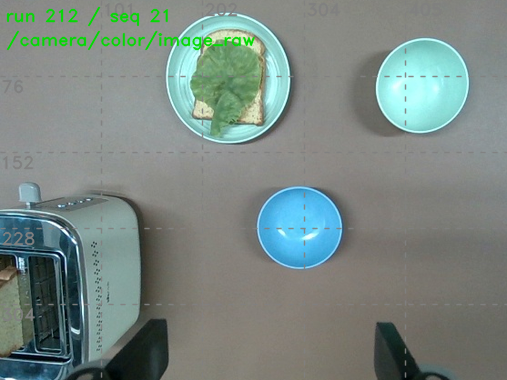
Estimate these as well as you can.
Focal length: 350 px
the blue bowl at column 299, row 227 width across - 13.9 cm.
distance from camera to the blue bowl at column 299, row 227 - 61.2 cm.
